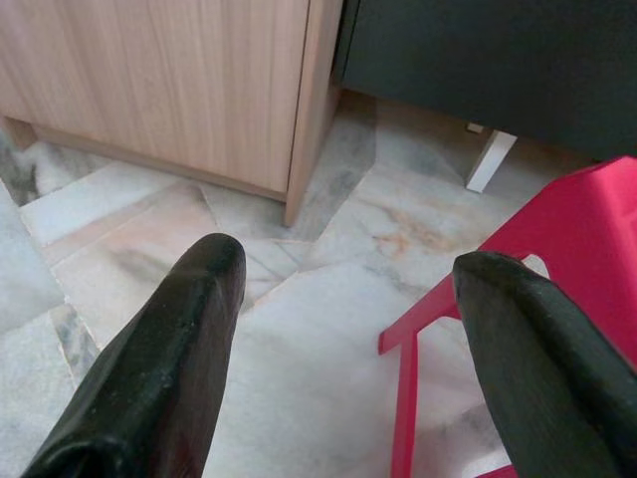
**From this vantage point, how far off is pixel x=595, y=202?
[a] 17.9 centimeters
[b] 29.0 centimeters
[c] 11.0 centimeters**
b

**Estimate the distance between the camera and pixel x=115, y=287.
[a] 129.1 centimeters
[b] 33.8 centimeters
[c] 66.0 centimeters**
c

**Is the distance from the camera to pixel x=296, y=407 greater than the distance to pixel x=398, y=420?
[a] Yes
[b] No**
a

**I'd like the distance from the camera to pixel x=244, y=225.
[a] 77.4 centimeters
[b] 205.6 centimeters
[c] 126.2 centimeters**
a

**How much distance separates the camera from pixel x=28, y=293?
[a] 30.4 centimeters
[b] 131.5 centimeters
[c] 63.2 centimeters**
c

**How far is pixel x=17, y=68 from me, looking through this camera?
[a] 64.3 centimeters
[b] 107.8 centimeters
[c] 180.6 centimeters**
a

